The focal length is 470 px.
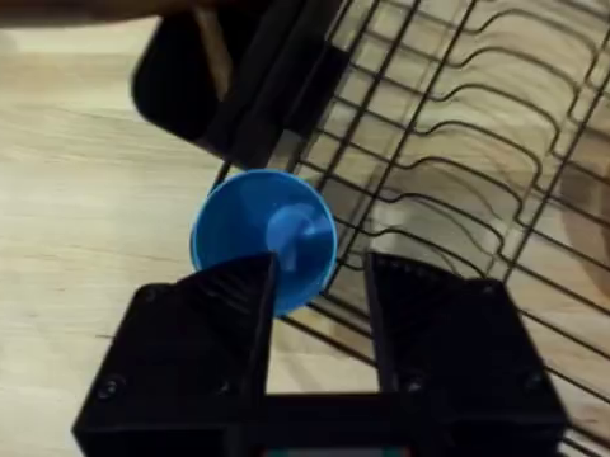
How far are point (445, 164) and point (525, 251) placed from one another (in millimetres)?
88

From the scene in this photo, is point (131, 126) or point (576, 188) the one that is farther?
point (131, 126)

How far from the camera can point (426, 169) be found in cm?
35.4

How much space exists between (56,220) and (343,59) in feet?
0.865

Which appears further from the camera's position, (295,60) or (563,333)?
(563,333)

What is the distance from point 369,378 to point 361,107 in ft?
0.683

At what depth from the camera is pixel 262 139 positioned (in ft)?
0.997

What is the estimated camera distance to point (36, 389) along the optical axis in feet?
1.244

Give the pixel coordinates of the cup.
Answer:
(264, 239)

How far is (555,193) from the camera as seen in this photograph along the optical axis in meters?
0.343

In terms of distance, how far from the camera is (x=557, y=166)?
13.53 inches

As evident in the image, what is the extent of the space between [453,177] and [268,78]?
0.164 metres

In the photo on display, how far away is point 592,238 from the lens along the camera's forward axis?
1.113ft

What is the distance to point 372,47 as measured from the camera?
0.359 meters

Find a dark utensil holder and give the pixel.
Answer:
(188, 83)

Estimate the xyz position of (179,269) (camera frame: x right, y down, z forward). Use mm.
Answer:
(-99, 33, 372)

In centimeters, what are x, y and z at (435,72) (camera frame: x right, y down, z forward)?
(9.9, -11.9, 35.0)

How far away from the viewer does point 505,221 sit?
346 millimetres

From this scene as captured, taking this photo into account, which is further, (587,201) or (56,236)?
(56,236)
